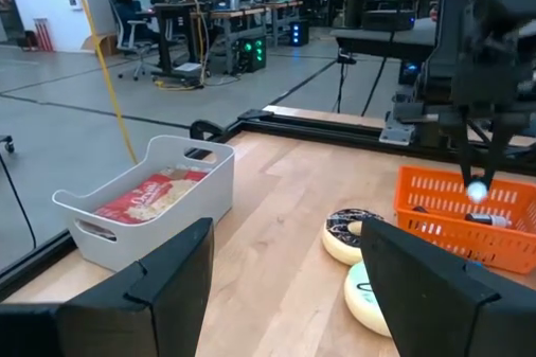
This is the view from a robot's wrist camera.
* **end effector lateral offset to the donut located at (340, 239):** Right 82 mm.
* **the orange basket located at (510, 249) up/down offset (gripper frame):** Down 134 mm.
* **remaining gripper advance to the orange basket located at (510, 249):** 193 mm.
